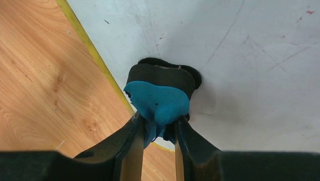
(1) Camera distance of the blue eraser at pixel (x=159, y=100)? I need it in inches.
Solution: 4.5
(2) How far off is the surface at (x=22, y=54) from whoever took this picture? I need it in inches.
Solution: 13.9
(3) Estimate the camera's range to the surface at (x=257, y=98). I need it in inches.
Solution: 4.4
